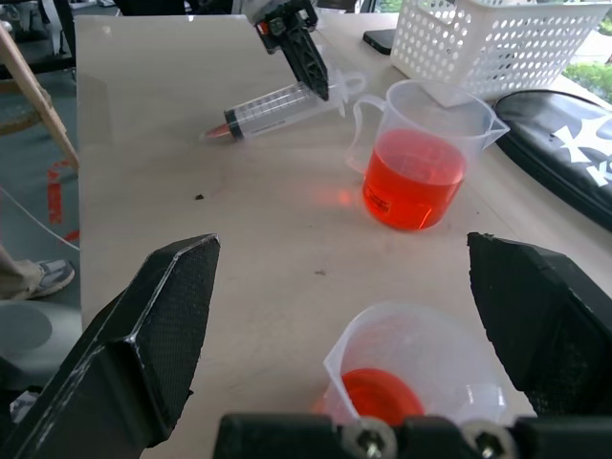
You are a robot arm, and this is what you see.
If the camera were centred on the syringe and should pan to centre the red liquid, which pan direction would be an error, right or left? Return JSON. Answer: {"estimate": "left"}
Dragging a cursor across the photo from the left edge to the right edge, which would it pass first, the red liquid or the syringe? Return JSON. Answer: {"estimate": "the syringe"}
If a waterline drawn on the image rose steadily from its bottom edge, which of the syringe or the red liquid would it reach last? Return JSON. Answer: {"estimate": "the syringe"}
